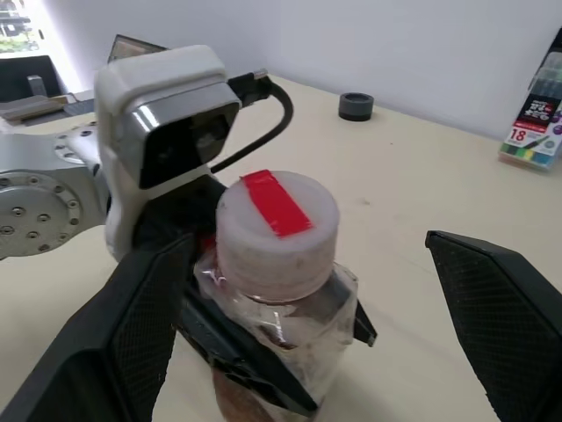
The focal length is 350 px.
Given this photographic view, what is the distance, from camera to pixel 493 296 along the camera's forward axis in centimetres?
7.3

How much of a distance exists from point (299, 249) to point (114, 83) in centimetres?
8.3

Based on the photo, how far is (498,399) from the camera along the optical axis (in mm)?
72

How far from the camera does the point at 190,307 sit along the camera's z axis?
128 mm

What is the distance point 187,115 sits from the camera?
0.393 feet

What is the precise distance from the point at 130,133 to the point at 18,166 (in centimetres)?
10.7

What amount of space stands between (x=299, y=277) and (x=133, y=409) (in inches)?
2.16

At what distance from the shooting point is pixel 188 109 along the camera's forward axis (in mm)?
121

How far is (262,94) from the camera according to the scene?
6.60 inches

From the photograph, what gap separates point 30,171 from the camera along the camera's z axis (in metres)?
0.18

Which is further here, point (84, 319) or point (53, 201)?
point (53, 201)

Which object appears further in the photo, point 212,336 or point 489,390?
point 212,336

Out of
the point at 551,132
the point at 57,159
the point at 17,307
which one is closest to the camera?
the point at 57,159

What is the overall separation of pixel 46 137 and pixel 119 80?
121 mm

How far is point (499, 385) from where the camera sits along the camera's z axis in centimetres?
7.2

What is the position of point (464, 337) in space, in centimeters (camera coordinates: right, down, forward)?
(4.7, 3.1, 8.6)

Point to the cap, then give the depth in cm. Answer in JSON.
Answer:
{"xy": [277, 224], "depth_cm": 10.3}

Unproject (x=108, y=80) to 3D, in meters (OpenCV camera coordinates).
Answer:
(-0.057, -0.045, 0.117)
